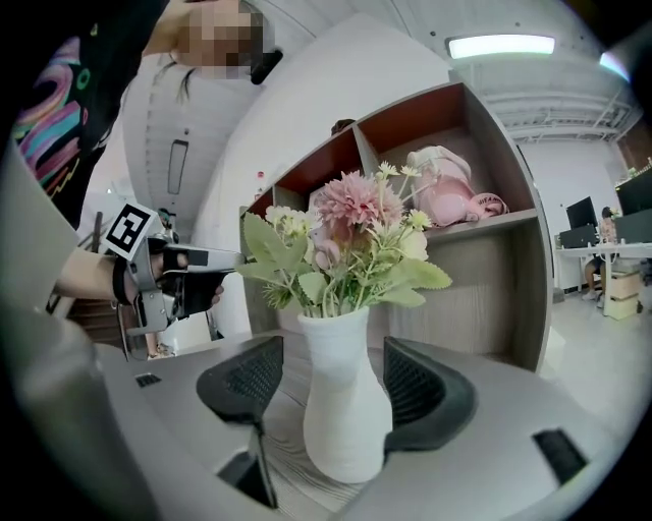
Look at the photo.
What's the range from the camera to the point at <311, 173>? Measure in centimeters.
43.1 cm
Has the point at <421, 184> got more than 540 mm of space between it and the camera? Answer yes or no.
no
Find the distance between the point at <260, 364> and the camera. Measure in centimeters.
6.4 cm
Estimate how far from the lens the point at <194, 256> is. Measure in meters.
0.148 m
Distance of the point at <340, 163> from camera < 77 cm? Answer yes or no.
yes
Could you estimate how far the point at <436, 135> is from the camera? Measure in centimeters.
26.3 cm
